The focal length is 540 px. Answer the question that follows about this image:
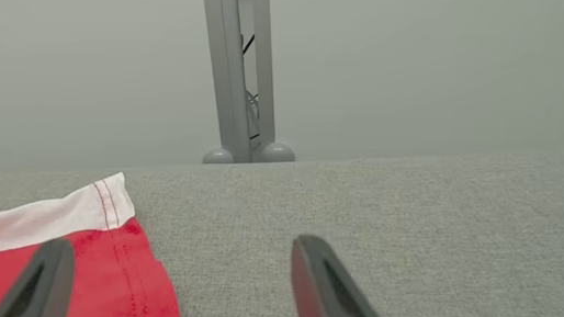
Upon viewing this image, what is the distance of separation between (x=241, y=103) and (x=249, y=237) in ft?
1.265

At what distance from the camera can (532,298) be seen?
0.237 m

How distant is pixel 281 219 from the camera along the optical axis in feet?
0.964

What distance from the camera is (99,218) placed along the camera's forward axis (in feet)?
0.899

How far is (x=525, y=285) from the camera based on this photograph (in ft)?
0.804

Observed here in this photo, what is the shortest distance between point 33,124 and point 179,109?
0.193 meters

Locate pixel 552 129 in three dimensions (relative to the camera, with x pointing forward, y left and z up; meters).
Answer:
(0.653, -0.287, 0.029)

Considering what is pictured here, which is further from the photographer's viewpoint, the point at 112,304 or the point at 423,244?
the point at 423,244

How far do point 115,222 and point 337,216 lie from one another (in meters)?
0.118

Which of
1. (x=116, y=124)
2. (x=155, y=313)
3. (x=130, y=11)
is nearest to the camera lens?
(x=155, y=313)

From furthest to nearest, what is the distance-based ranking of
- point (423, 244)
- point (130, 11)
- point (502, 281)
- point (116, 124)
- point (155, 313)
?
point (116, 124)
point (130, 11)
point (423, 244)
point (502, 281)
point (155, 313)

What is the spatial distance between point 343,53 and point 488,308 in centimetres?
42.8

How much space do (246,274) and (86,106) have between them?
1.531 ft

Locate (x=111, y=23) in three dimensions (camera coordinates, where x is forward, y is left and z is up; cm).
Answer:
(59.8, 19.2, 15.3)

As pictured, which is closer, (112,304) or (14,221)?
(112,304)

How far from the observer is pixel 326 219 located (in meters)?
0.294

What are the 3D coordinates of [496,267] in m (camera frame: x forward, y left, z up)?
(0.256, -0.093, -0.048)

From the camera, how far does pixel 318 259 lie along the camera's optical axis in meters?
0.099

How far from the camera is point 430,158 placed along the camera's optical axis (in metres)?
0.362

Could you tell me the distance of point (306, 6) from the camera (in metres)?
0.600

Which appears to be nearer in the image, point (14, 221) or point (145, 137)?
point (14, 221)

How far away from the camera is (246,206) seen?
0.308m

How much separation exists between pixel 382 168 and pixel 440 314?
0.136 meters
